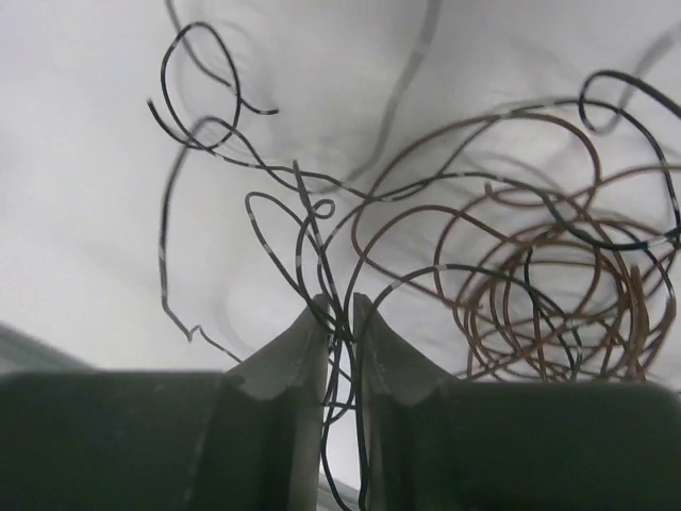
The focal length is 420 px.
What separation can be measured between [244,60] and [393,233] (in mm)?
86

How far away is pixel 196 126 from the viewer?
0.542 ft

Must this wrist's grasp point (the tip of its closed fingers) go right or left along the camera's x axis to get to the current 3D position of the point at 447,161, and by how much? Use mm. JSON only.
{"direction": "right", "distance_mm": 38}

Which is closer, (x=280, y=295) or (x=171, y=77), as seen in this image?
(x=171, y=77)

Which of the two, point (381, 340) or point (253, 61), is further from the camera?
point (253, 61)

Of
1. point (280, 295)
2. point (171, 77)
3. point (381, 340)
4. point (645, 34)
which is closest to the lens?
point (381, 340)

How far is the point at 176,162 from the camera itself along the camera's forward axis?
17.2 cm

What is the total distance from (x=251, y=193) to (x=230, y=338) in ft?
0.247

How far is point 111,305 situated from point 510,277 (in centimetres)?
18.9

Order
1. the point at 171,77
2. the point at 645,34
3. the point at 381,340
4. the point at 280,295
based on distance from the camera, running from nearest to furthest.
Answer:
the point at 381,340 → the point at 645,34 → the point at 171,77 → the point at 280,295

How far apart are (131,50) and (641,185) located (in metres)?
0.193

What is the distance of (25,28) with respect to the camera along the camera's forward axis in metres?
0.161

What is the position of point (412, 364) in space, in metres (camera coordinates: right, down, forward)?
(0.013, 0.022, 0.085)

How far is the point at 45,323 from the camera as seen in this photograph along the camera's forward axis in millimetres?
221

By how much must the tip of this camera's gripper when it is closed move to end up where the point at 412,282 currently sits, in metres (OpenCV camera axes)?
(0.029, -0.006, 0.026)

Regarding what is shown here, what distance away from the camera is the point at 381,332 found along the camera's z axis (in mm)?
106

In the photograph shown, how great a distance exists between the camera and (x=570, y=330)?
0.172m

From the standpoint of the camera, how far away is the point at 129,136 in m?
0.171

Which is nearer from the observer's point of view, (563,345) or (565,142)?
(565,142)

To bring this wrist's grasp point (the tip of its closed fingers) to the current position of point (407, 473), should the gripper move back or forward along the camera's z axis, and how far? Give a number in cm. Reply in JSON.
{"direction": "back", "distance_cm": 9.9}

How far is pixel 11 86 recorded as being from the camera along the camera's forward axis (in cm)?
17.1

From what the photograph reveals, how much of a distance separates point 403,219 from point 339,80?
5.7 centimetres

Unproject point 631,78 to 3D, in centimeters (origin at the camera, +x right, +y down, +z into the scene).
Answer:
(9.1, -5.7, 13.5)

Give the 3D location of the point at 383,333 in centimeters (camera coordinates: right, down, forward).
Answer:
(0.9, 2.0, 10.6)

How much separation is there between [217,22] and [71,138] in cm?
8.3

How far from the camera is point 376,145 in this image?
0.157 metres

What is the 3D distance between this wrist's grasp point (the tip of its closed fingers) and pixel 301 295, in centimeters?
4.3
